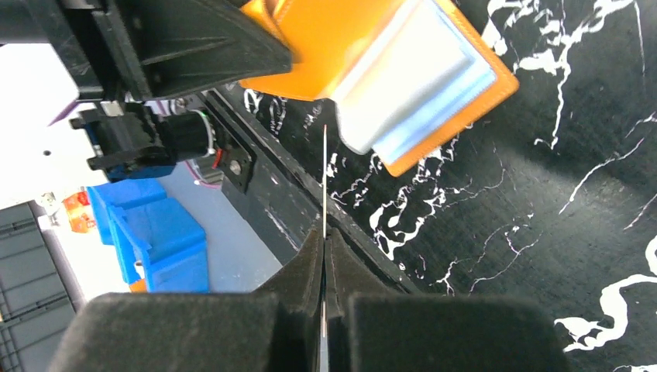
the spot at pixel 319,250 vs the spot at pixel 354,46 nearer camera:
spot at pixel 319,250
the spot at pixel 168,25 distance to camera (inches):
6.3
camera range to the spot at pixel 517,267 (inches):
8.8
